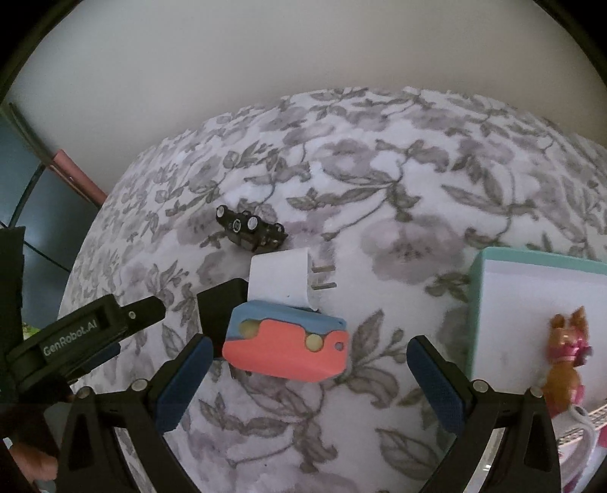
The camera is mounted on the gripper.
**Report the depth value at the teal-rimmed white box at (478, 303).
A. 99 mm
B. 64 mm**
A.

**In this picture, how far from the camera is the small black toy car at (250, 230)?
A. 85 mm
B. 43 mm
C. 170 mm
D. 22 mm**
C.

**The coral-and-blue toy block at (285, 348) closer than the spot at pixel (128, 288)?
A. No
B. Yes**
B.

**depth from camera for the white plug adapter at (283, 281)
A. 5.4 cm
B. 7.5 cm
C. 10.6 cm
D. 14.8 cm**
D.

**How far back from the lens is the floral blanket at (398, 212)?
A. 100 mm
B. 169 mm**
B.

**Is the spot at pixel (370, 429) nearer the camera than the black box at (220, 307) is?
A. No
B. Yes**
B.

